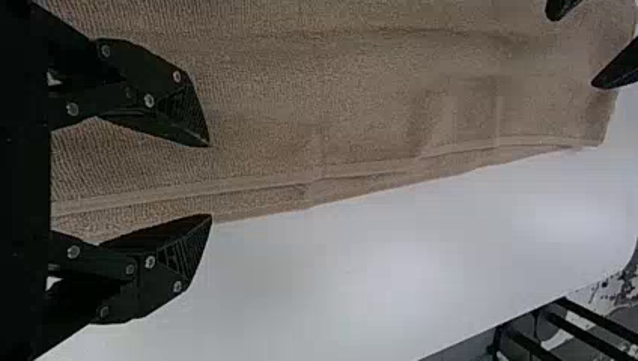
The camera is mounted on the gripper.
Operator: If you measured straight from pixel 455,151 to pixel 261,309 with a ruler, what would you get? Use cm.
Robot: 22.4 cm
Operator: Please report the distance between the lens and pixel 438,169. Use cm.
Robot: 30.4 cm
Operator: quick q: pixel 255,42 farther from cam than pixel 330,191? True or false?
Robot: false
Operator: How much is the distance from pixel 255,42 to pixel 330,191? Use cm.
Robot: 12.2 cm
